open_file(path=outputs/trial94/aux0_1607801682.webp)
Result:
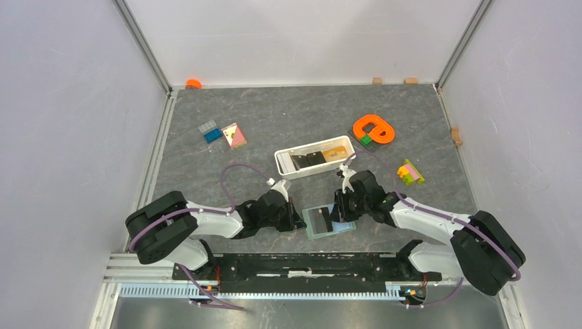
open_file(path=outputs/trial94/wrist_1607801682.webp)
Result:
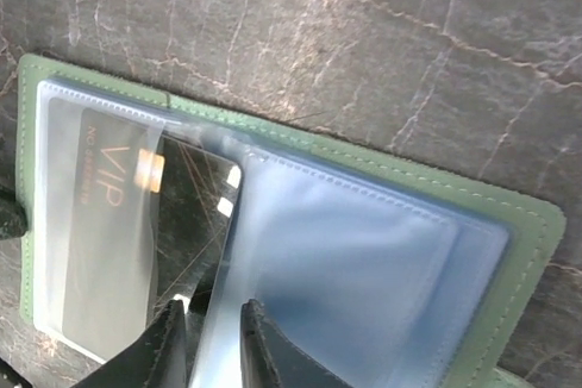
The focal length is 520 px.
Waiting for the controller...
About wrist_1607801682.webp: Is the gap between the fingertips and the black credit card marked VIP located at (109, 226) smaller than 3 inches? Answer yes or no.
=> yes
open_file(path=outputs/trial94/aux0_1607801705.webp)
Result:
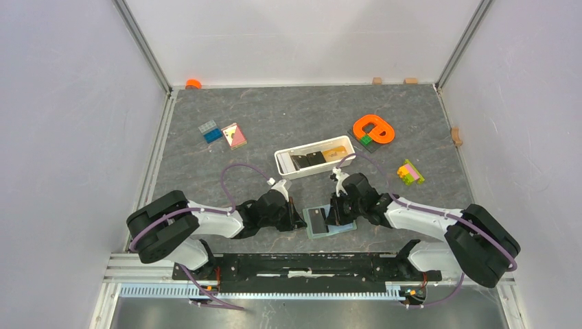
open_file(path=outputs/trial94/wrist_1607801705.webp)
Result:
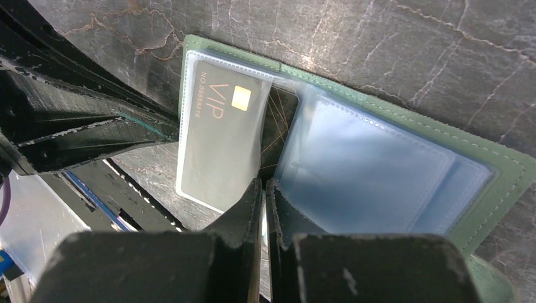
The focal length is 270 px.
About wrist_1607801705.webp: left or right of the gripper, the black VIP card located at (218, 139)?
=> left
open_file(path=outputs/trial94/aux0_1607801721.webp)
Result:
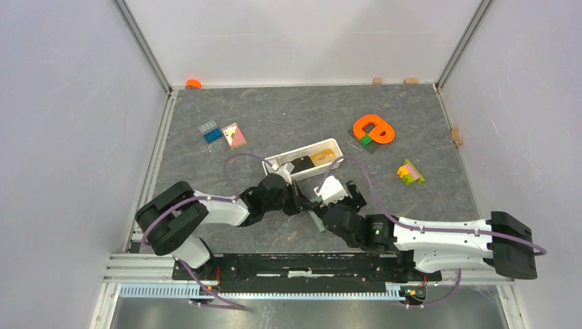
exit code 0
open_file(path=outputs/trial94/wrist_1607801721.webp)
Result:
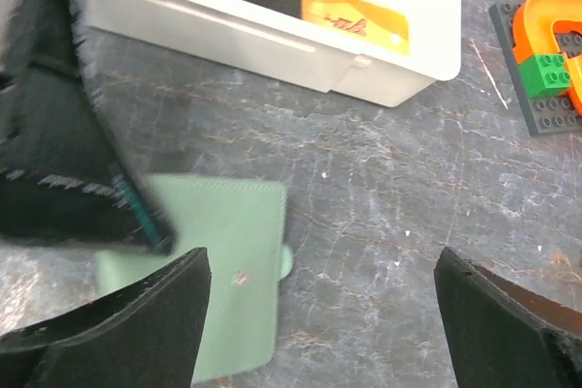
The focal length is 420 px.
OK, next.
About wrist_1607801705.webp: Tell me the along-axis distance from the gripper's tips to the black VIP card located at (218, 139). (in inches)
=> roughly 0.7 inches
